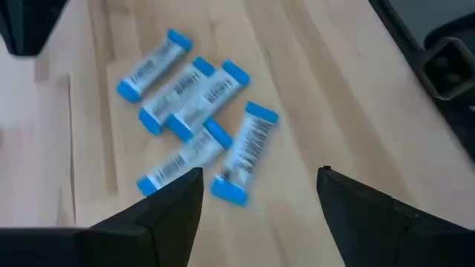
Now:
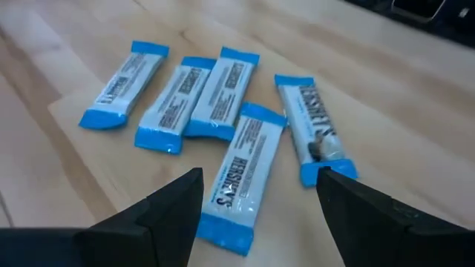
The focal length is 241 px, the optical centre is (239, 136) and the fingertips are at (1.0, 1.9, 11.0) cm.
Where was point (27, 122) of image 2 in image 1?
[93, 74]
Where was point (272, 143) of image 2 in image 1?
[205, 157]
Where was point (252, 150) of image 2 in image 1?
[192, 157]
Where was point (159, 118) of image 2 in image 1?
[154, 107]
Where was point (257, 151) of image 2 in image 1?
[193, 159]
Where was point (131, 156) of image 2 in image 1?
[134, 126]
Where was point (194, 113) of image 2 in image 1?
[179, 113]
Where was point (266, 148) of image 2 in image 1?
[199, 159]
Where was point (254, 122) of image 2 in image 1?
[206, 137]
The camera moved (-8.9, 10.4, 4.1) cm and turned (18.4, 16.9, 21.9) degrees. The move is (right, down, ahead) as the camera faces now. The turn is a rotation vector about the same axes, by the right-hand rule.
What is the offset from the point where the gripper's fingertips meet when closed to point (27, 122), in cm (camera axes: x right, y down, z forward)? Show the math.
Same point in image 1: (93, 74)
Lens distortion: small
With the camera's turn undone = (93, 74) rotated by (-18.4, -16.9, -21.9) degrees = (-32, 238)
Disparity in y = 238 - 122 = 116 px
Pixels from centre = 238 - 136 = 102 px
Depth = (focal length * move down - pixels from centre * move ahead) / disparity = (241 * 10.4 - 102 * 4.1) / 116 = (2506.4 - 418.2) / 116 = 2088.2 / 116 = 18.0 cm
Right of the camera ~ -16.0 cm
Down from the camera ~ -1.0 cm
From the fingertips = (right, down, depth) - fingertips = (-16.0, -1.0, 18.0) - (1.0, 1.9, 11.0) = (-17.0, -2.9, 7.0) cm
If I closed now, would that point be between the fingertips? no
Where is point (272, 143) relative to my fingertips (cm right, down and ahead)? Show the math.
Same point in image 1: (205, 157)
Lens distortion: small
With the camera's turn undone = (205, 157) rotated by (-18.4, -16.9, -21.9) degrees = (150, 274)
Disparity in y = 274 - 143 = 131 px
Pixels from centre = 274 - 136 = 138 px
Depth = (focal length * move down - pixels from centre * move ahead) / disparity = (241 * 10.4 - 138 * 4.1) / 131 = (2506.4 - 565.8) / 131 = 1940.6 / 131 = 14.8 cm
Right of the camera = (x - centre x) * depth / focal length = (272 - 239) * 14.8 / 241 = 2.0 cm
Down from the camera = (y - centre y) * depth / focal length = (143 - 136) * 14.8 / 241 = 0.4 cm
From the fingertips = (right, down, depth) - fingertips = (2.0, 0.4, 14.8) - (1.0, 1.9, 11.0) = (1.0, -1.5, 3.8) cm
If I closed now, would that point be between the fingertips? no
